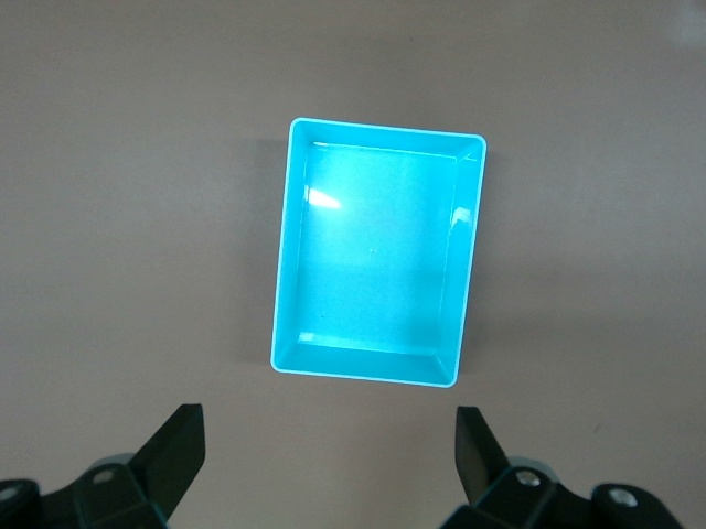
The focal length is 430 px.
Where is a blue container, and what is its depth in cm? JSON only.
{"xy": [383, 198], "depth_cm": 62.7}
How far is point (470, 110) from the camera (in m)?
0.61
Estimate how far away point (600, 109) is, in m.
0.62
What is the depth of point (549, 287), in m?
0.64
